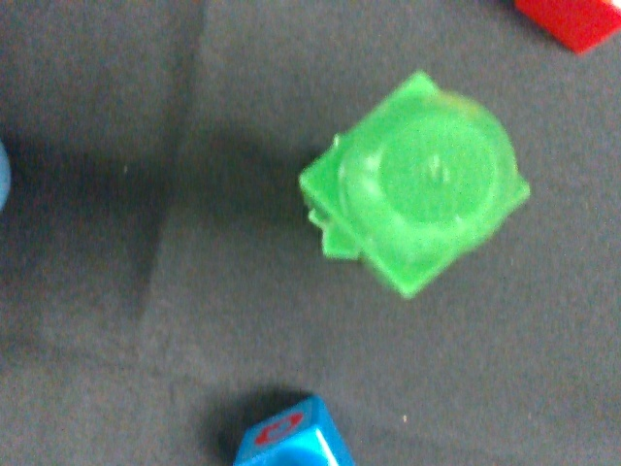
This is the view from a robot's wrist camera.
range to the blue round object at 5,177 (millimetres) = 201
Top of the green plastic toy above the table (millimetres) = 134
